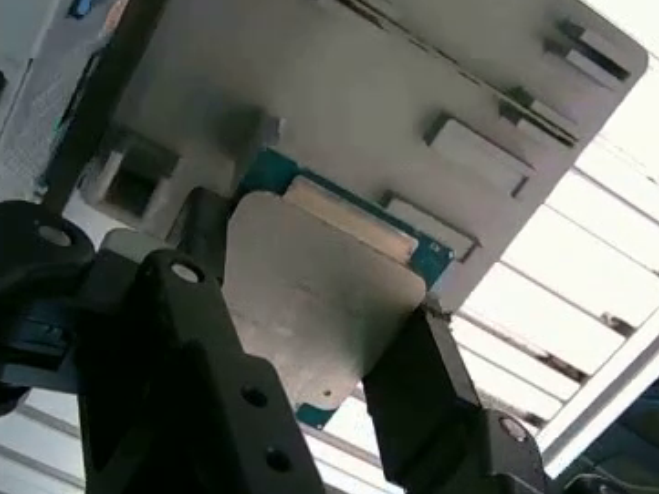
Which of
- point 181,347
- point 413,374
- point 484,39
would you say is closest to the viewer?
point 181,347

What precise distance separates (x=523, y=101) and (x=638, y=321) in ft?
0.543

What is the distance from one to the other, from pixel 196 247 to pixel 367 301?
1.52 inches

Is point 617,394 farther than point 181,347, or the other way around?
point 617,394

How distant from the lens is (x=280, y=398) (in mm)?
87

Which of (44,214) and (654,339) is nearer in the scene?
(44,214)

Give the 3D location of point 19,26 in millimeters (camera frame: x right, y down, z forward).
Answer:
(-82, -58, 189)

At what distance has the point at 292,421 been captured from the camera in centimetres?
8.4

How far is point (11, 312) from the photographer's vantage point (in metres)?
0.093

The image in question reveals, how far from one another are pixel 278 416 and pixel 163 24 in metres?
0.300

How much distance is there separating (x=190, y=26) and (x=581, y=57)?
7.10 inches

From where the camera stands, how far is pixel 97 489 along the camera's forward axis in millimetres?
93

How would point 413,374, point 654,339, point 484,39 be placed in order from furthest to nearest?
point 654,339 > point 484,39 > point 413,374

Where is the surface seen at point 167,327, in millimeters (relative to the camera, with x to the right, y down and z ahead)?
(-22, 11, 94)

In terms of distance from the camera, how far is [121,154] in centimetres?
33.6

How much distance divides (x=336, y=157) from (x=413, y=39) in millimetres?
67

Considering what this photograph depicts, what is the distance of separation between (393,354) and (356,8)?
0.226m

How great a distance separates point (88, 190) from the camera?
37.3 cm

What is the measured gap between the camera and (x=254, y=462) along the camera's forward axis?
0.073 m

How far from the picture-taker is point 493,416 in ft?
0.395

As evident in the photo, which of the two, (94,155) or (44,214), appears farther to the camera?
(94,155)

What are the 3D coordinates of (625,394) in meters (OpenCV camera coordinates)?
(0.185, 0.093, 0.463)

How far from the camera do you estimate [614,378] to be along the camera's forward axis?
45.7 centimetres
